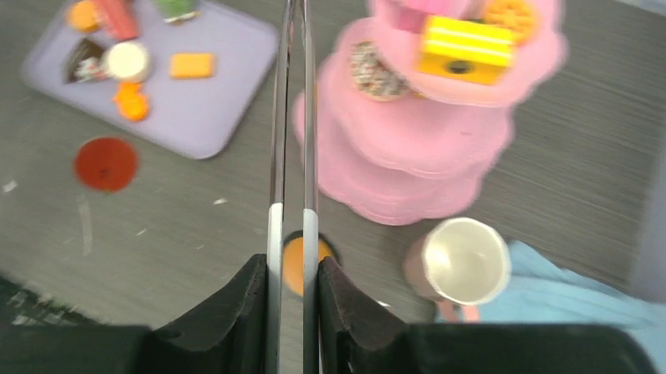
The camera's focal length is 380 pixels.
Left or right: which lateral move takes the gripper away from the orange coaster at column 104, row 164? right
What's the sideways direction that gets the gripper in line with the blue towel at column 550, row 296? right
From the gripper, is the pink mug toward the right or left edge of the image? right
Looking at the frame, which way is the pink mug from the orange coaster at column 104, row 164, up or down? down
